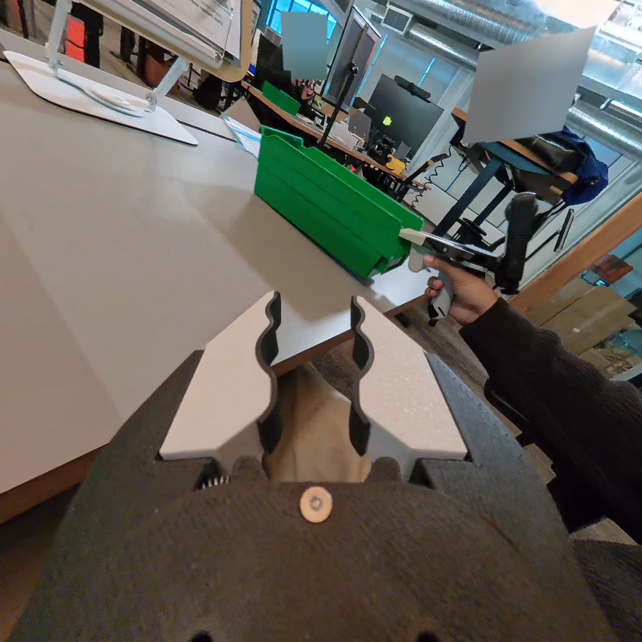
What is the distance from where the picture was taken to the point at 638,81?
10.958 feet

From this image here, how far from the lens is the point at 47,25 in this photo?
2.64 metres

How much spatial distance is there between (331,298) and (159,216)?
21.7 centimetres

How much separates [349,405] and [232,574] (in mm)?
363

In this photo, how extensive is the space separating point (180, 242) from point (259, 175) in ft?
0.80

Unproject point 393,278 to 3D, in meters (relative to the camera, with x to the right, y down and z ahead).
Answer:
(0.142, -0.082, 0.525)

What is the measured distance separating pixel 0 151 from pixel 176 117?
42.8 centimetres

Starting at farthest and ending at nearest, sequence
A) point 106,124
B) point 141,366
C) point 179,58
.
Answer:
point 179,58, point 106,124, point 141,366

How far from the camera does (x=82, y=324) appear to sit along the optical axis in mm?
174

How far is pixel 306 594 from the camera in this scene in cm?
4.0

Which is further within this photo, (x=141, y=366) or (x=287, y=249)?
(x=287, y=249)

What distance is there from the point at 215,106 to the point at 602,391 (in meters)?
5.12

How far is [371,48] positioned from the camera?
1276mm

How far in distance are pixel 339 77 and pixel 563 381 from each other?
1535 mm

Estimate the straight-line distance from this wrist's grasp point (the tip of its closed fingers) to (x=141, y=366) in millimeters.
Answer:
125

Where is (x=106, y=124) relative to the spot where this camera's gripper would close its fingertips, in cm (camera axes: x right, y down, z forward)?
(-31.2, -27.2, 23.9)

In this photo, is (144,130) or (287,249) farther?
(144,130)

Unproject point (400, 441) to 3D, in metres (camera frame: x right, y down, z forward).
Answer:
(0.019, 0.029, 0.065)

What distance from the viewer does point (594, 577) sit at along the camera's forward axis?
198 mm

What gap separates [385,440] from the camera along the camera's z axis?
0.223ft

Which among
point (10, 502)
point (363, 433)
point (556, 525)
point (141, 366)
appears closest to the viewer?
point (556, 525)

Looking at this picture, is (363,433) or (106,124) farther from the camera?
(106,124)

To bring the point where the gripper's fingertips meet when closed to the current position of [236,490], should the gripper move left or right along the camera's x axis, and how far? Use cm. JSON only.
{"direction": "left", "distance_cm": 1.6}

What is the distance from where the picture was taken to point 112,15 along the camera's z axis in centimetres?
33.1

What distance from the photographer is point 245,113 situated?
2.43m

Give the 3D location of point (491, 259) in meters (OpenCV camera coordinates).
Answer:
(0.231, -0.083, 0.364)

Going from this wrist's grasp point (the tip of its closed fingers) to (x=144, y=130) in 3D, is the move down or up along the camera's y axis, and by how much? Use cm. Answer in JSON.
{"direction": "up", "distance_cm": 29.4}
